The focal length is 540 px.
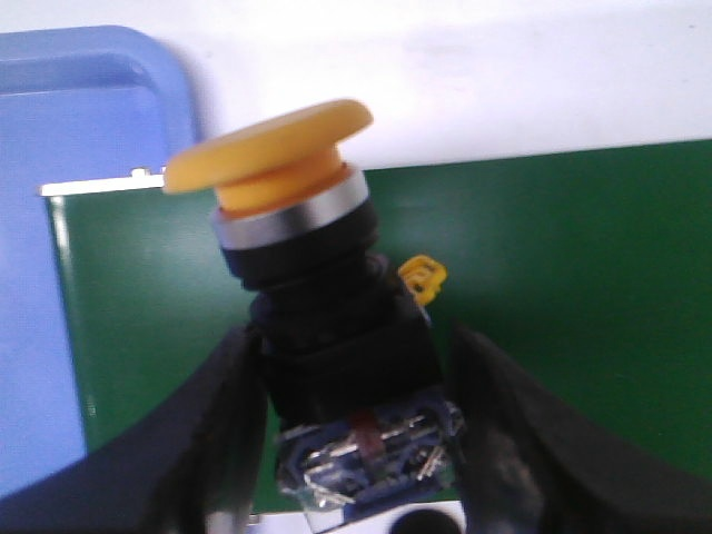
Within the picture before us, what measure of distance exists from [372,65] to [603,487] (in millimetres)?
247

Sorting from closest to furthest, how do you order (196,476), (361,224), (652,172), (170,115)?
1. (196,476)
2. (361,224)
3. (652,172)
4. (170,115)

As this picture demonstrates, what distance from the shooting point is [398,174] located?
0.230 meters

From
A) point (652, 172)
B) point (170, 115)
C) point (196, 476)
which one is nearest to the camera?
point (196, 476)

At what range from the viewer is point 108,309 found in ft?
0.782

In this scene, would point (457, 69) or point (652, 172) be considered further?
point (457, 69)

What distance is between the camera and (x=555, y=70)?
27.2 centimetres

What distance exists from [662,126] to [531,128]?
63 millimetres

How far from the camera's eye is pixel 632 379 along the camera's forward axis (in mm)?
233

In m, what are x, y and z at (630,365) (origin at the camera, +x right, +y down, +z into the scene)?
(0.115, 0.052, 0.232)

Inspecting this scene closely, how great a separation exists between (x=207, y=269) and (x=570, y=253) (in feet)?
0.504

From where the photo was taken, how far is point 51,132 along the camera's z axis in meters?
0.286

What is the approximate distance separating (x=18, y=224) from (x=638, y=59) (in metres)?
0.329

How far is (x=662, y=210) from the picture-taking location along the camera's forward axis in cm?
22.5

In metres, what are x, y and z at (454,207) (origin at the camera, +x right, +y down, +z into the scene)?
(0.041, -0.015, 0.229)

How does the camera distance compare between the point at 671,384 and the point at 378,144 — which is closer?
the point at 671,384

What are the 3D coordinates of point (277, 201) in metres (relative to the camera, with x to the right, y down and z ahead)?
(-0.014, -0.007, 0.099)

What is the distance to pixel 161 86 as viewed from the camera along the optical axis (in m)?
0.263

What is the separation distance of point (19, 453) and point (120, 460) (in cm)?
30.8

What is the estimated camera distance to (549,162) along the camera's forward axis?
0.743ft

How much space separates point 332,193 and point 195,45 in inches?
8.41

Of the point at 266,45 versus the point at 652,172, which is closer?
the point at 652,172

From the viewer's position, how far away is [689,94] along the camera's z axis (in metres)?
0.269
